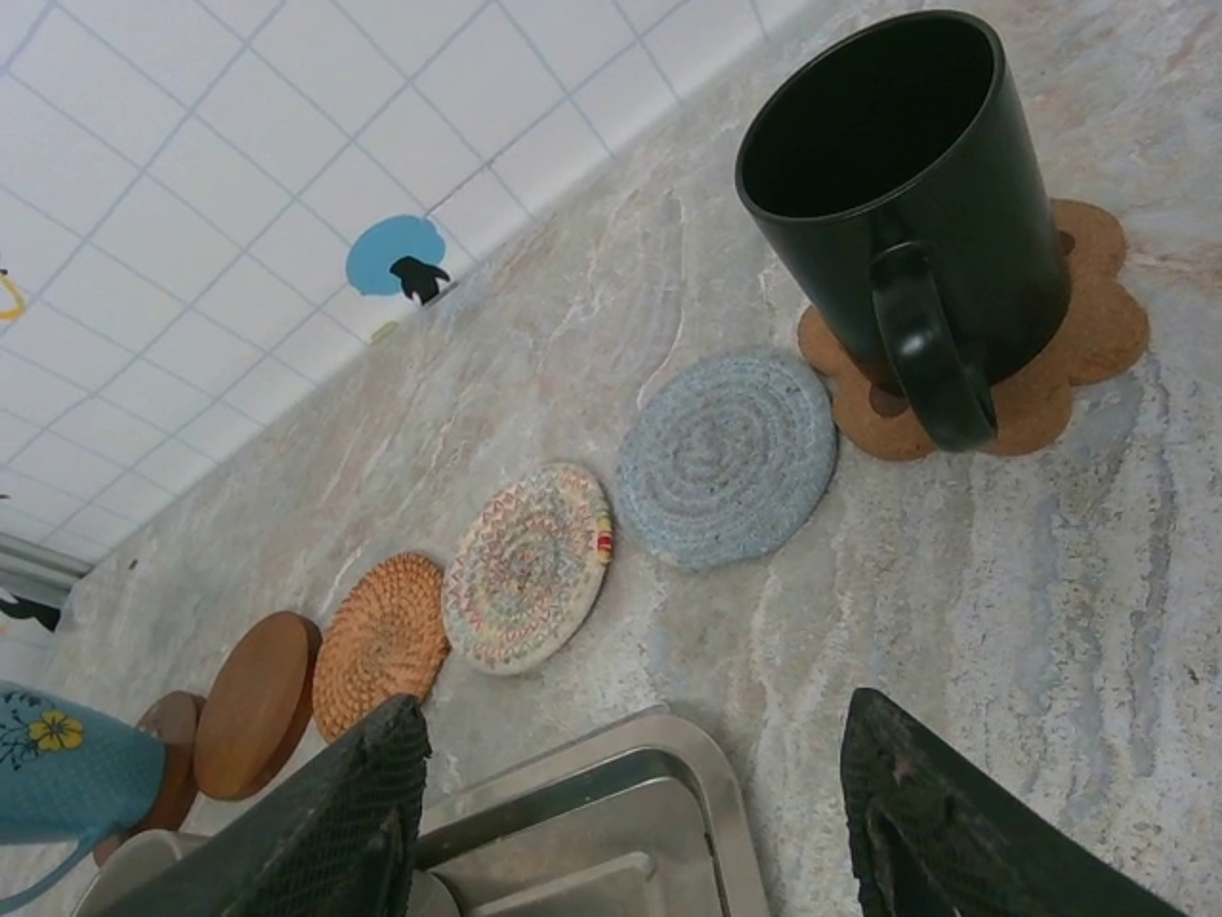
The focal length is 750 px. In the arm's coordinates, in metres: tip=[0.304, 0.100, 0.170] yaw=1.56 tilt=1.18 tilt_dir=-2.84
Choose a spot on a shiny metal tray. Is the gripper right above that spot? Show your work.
Shiny metal tray: pixel (621, 822)
Where the gripper would land: (986, 867)
Error right in the picture ≈ -0.121 m
Error up in the picture ≈ 0.023 m
Picture right, in the arm's axes = (cos(yaw), sin(yaw)) = (cos(1.56), sin(1.56)) = (0.011, 1.000)
Picture up, in the arm's axes = (-sin(yaw), cos(yaw)) = (-1.000, 0.011)
Move = error right · picture right + error up · picture up = -0.121 · (0.011, 1.000) + 0.023 · (-1.000, 0.011) = (-0.024, -0.121) m
New position = tip + move = (0.304, 0.100) + (-0.024, -0.121) = (0.280, -0.021) m
Length of the move = √((-0.024)² + (-0.121)²) = 0.123 m
Lined up (within 0.02 m)? 0.123 ≥ 0.02, so no
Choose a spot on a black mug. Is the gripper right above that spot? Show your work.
Black mug: pixel (913, 96)
Where the gripper would land: (986, 867)
Error right in the picture ≈ 0.056 m (measured in the arm's xy plane; from this camera angle, the point appears left of the landing spot)
Error up in the picture ≈ 0.205 m
Picture right, in the arm's axes = (cos(yaw), sin(yaw)) = (cos(1.56), sin(1.56)) = (0.011, 1.000)
Picture up, in the arm's axes = (-sin(yaw), cos(yaw)) = (-1.000, 0.011)
Move = error right · picture right + error up · picture up = 0.056 · (0.011, 1.000) + 0.205 · (-1.000, 0.011) = (-0.204, 0.058) m
New position = tip + move = (0.304, 0.100) + (-0.204, 0.058) = (0.100, 0.158) m
Length of the move = √((-0.204)² + 0.058²) = 0.212 m
Lined up (within 0.02 m)? 0.212 ≥ 0.02, so no
